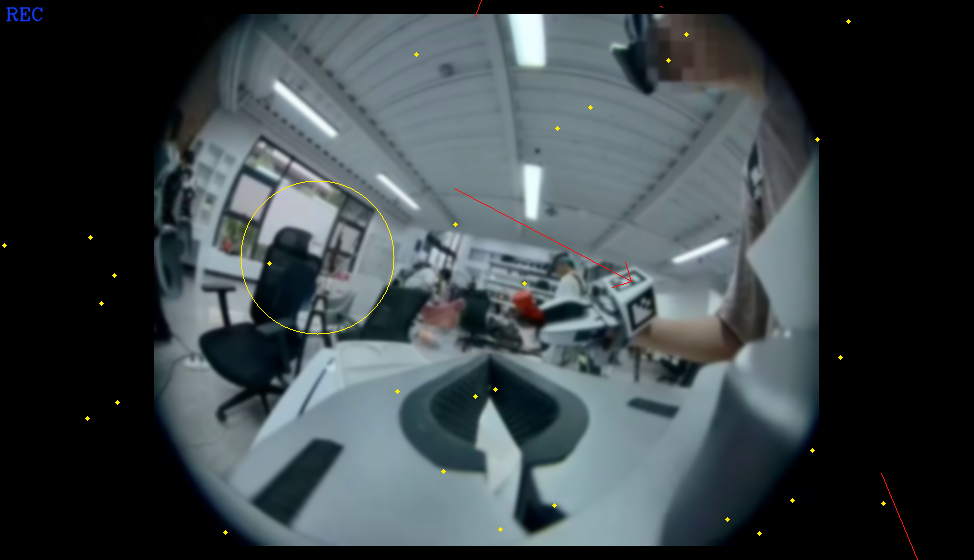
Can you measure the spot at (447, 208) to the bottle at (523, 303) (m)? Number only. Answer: 4.06
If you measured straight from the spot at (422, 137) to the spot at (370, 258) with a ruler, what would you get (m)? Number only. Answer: 3.08
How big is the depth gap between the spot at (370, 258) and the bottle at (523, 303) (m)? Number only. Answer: 3.22
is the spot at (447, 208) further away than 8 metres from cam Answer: No
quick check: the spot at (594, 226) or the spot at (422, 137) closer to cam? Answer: spot at (422, 137)
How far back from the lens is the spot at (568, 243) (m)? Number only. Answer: 3.68
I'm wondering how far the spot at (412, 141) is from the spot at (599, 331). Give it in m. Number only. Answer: 2.89
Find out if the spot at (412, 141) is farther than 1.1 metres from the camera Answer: Yes
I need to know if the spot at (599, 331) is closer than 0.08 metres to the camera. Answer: No
